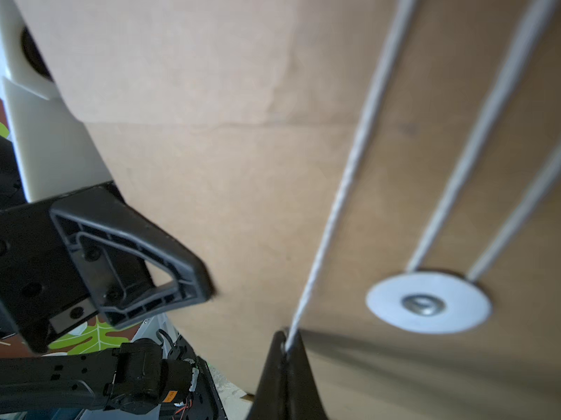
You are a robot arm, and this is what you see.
- how far sideways is the round disc from the tool tip
I need it in metres. Positive means left.
= -0.032
- What's the range from the camera to the round disc (metres)?
= 0.052
- Find how much the round disc is above or below the end effector axis, per the wrist camera. I need it in metres. Use signs: + is down.
= -0.047
